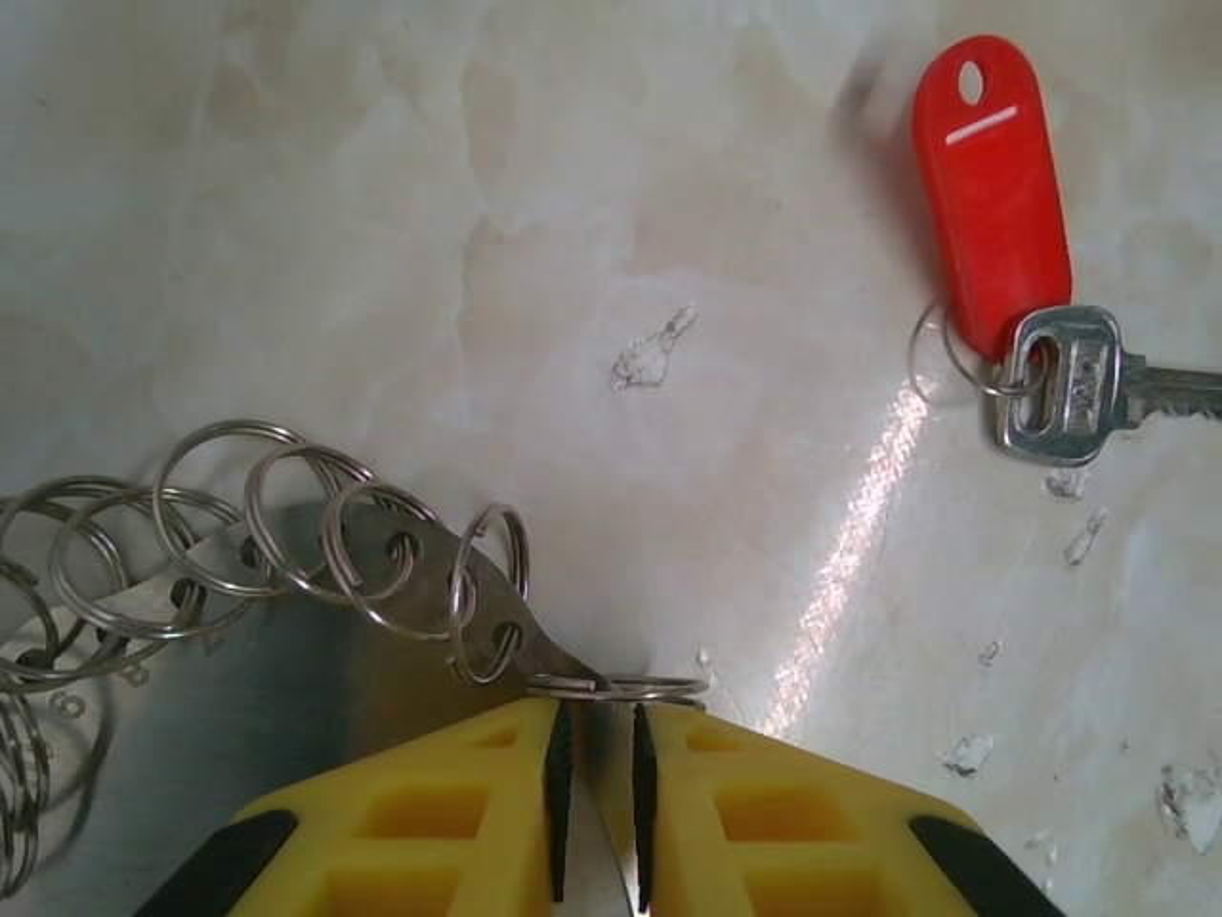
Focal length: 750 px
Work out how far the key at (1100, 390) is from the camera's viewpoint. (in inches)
4.7 inches
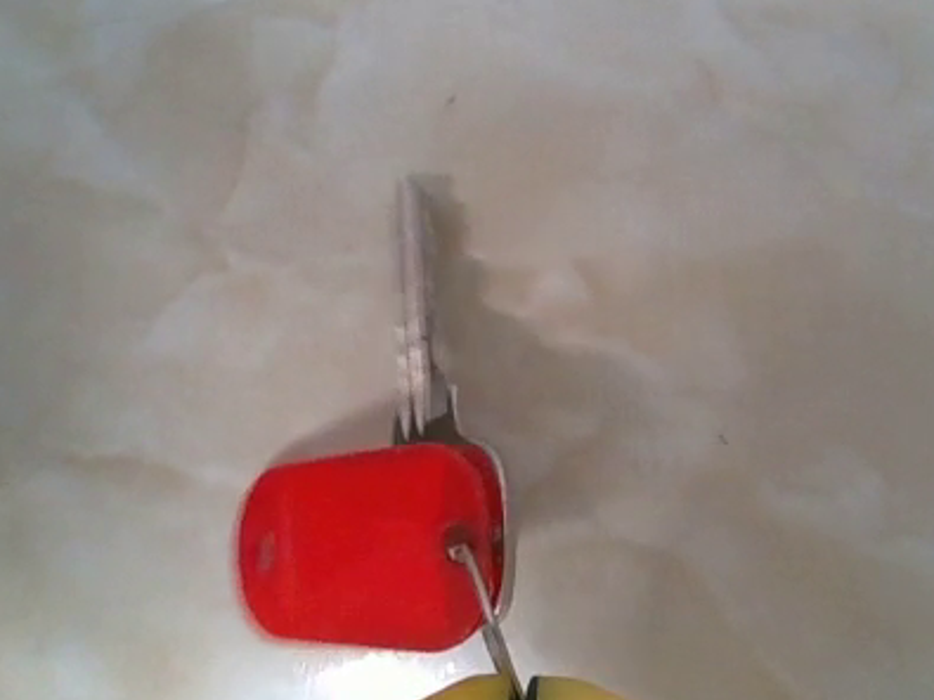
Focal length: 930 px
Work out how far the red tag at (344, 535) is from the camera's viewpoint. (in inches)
4.1 inches
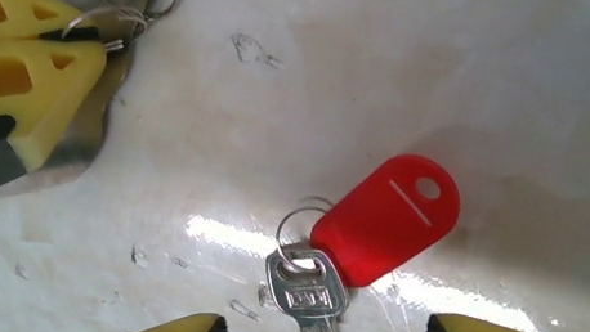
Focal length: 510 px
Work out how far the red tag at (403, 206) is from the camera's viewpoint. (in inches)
4.7 inches
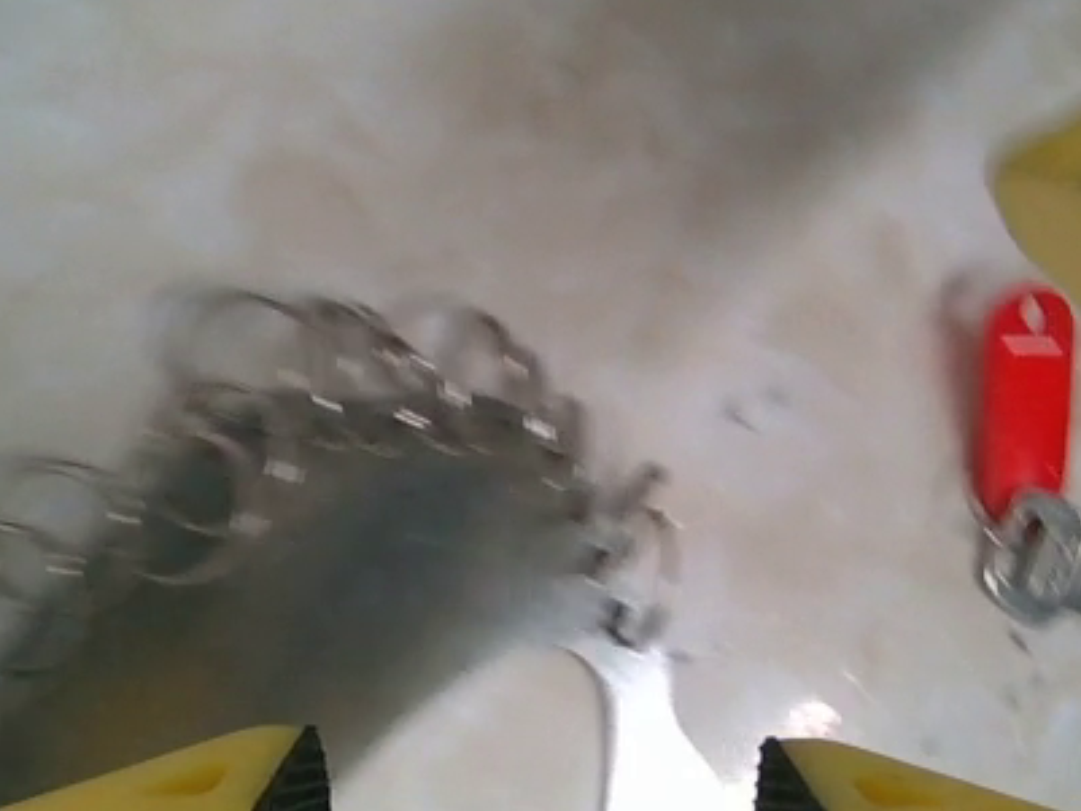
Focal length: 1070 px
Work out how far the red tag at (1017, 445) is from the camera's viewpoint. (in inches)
8.2 inches
